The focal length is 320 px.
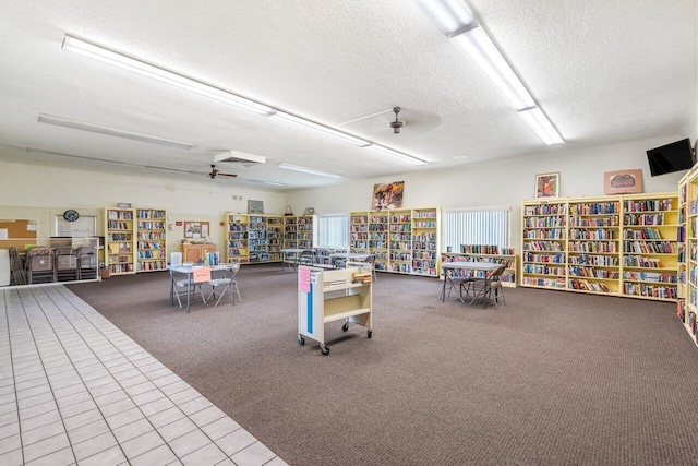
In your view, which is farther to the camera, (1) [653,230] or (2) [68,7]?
(1) [653,230]

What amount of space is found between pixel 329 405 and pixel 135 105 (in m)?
4.80

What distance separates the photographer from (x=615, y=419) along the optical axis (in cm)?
235

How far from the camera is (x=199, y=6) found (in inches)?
104

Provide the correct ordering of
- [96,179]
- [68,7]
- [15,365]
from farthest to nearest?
[96,179]
[15,365]
[68,7]

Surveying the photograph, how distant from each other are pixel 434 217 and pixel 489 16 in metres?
6.95

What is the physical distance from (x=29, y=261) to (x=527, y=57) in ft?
36.9

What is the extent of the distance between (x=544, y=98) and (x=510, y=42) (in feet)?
5.71

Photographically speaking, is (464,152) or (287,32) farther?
(464,152)

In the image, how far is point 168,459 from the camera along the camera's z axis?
1.97 m

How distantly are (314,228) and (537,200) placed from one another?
8.08 metres

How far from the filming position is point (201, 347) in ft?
12.6

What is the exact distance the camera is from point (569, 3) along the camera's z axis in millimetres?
2646

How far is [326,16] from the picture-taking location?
109 inches

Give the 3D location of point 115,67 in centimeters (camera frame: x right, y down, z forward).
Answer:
(-260, -184, 355)

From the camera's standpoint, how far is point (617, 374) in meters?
3.08

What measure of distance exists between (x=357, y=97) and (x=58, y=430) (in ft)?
14.7

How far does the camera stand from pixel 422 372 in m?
3.14

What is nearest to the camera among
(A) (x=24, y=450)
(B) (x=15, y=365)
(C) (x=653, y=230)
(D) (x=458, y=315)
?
(A) (x=24, y=450)

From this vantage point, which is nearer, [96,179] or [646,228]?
[646,228]

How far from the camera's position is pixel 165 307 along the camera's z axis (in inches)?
229

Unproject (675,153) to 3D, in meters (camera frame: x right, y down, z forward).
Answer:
(5.83, -1.42, 5.70)

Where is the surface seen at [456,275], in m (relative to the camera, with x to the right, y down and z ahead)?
(3.00, 1.19, 8.93)
